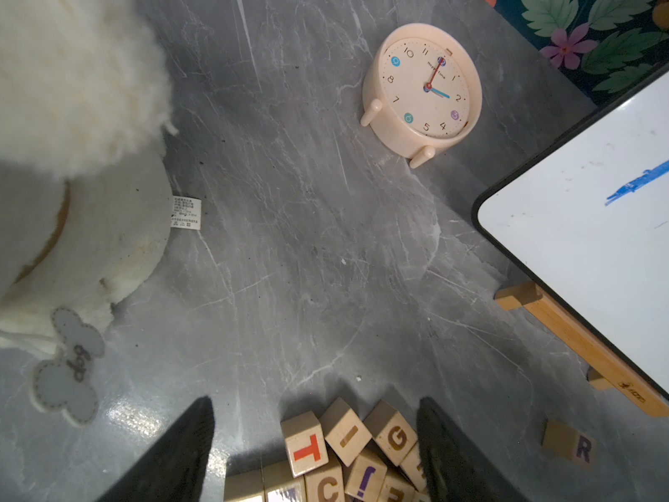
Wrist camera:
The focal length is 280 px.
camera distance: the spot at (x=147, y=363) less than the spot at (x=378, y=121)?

Yep.

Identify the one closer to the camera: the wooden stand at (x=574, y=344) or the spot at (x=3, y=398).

The spot at (x=3, y=398).

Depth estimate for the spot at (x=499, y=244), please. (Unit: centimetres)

26.9 centimeters.

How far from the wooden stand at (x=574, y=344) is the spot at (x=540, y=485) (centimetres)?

15.3 centimeters.

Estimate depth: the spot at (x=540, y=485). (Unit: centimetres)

31.1 centimeters.

